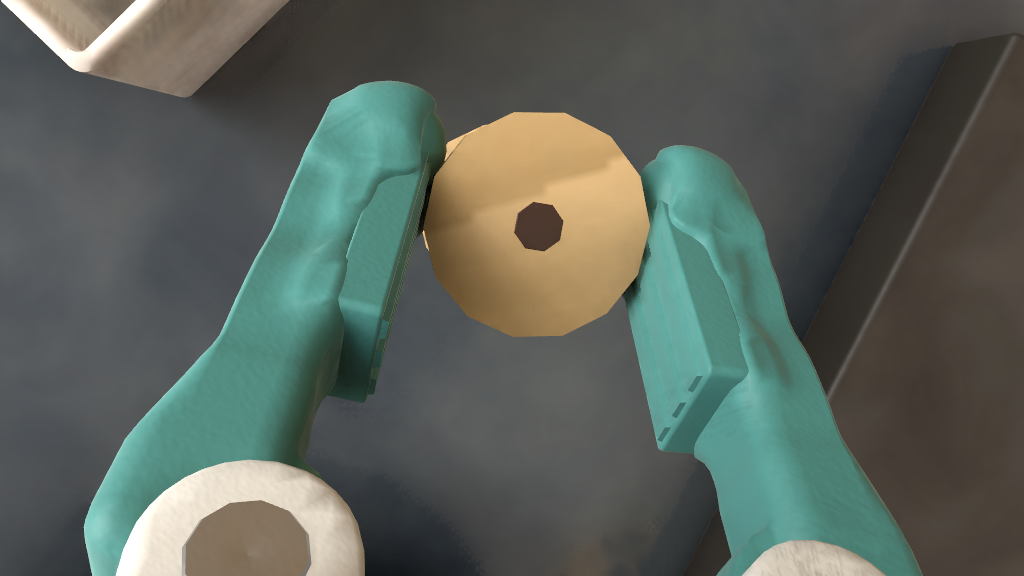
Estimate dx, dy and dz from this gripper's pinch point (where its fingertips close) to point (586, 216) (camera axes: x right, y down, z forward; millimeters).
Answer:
(7, 6, -12)

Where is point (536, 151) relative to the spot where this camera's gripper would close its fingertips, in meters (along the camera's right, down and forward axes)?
(0.000, -0.002, -0.014)

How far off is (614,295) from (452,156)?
0.093ft

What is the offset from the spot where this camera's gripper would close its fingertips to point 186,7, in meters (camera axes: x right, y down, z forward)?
(-0.060, -0.035, 0.026)

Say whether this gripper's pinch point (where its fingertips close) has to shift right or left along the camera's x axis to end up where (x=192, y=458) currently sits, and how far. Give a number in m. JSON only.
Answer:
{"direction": "left", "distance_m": 0.030}

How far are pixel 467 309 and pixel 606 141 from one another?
0.094 ft

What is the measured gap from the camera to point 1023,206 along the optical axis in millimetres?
213

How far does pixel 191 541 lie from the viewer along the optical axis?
0.06 metres

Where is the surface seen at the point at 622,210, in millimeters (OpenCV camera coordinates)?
(15, -10, 111)

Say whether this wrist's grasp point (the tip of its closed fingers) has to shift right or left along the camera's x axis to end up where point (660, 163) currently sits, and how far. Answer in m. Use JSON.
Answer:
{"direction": "right", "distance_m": 0.018}

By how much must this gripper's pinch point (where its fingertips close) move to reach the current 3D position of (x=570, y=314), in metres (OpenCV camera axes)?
(0.005, 0.019, -0.010)

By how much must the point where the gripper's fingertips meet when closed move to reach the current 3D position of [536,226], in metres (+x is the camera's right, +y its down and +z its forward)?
(0.000, 0.007, -0.013)

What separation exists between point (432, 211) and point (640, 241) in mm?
28

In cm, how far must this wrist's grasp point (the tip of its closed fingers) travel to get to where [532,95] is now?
10.0

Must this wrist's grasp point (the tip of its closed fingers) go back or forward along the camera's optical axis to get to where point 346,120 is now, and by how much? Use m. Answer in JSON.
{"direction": "back", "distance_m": 0.018}

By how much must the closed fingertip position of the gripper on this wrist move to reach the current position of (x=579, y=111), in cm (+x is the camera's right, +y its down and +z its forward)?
(1.5, -3.1, 9.7)

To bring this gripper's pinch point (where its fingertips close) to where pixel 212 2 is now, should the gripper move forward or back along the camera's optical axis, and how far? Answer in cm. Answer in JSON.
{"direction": "forward", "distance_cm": 3.6}

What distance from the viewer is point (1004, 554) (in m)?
0.23

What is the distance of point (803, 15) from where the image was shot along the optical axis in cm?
22.3

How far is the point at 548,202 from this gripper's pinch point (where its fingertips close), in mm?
13
